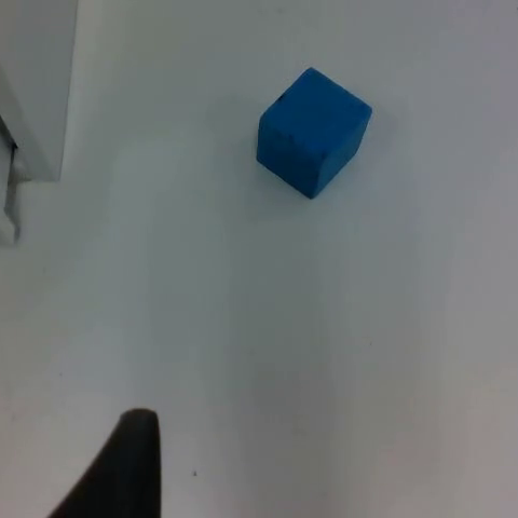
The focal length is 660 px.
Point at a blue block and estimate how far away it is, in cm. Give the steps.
Pixel: (312, 130)
Endpoints: (279, 175), (343, 88)
Size in the image = sqrt((343 - 279)**2 + (175 - 88)**2) = 108 px
Actual size ~ 6.7 cm
Depth = focal length * actual size / size in the image = 660 * 6.7 / 108 = 40.9 cm
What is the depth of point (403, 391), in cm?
39.2
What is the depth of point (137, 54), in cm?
49.3
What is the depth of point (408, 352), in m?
0.401
